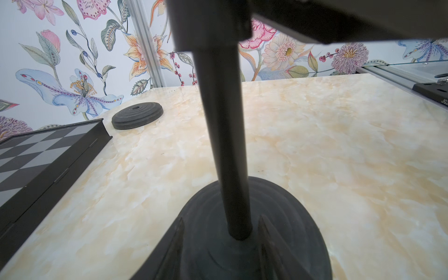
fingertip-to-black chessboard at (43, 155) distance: 257 mm
